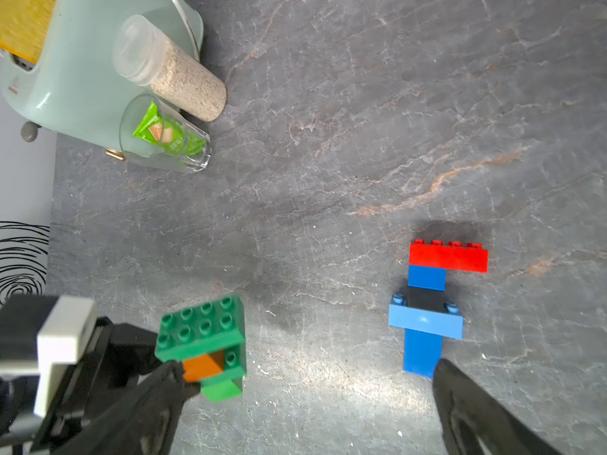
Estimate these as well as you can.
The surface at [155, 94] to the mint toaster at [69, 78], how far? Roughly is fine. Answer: roughly 8 centimetres
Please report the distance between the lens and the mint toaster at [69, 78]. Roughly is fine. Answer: Roughly 29 centimetres from the viewpoint.
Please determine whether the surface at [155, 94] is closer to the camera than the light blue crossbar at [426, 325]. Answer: No.
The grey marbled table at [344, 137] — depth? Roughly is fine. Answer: The grey marbled table at [344, 137] sits about 31 centimetres away.
